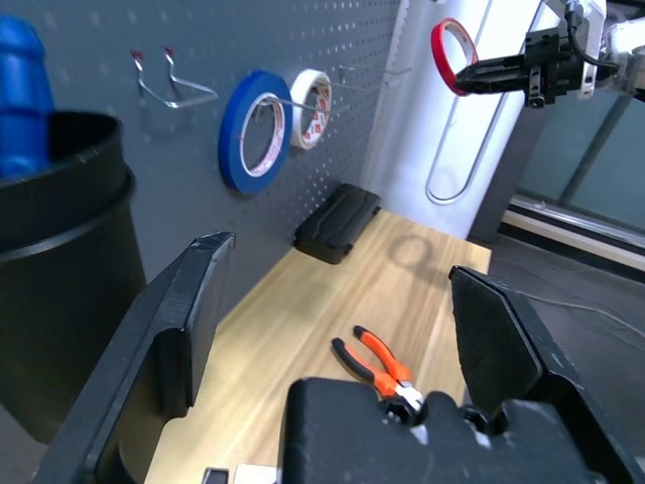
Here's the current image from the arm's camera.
farther object (the spot at (294, 154) | the spot at (576, 289)): the spot at (576, 289)
the spot at (548, 179) z-depth: 75.7 inches
nearer of the spot at (414, 205) and the spot at (492, 82): the spot at (492, 82)
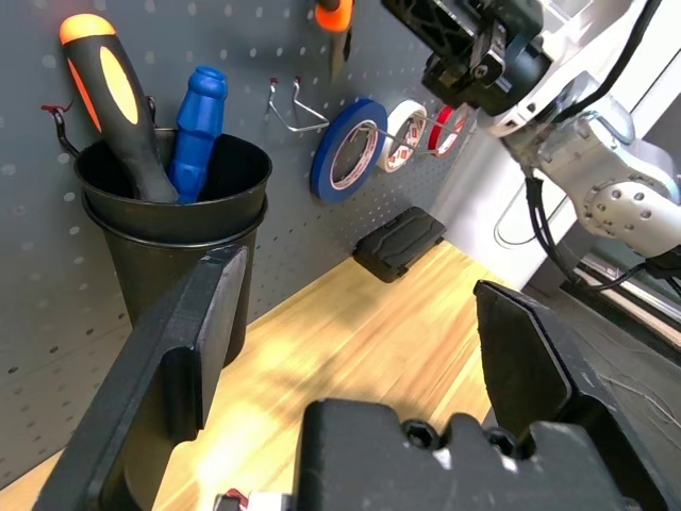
farther object (the spot at (528, 373) | the spot at (42, 108)): the spot at (42, 108)
the spot at (454, 323) z-depth: 24.8 inches
nearer of the spot at (518, 251) and the spot at (369, 307): the spot at (369, 307)
